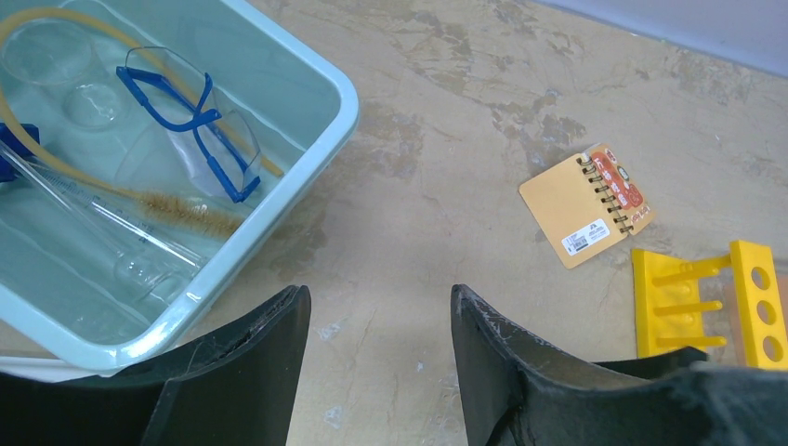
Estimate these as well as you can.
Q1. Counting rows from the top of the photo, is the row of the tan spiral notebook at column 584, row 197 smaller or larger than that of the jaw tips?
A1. Smaller.

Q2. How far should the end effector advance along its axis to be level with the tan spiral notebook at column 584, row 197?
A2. 23.2 centimetres.

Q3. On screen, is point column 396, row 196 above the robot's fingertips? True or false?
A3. True.

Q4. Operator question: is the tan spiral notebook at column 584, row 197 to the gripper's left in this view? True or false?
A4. False.

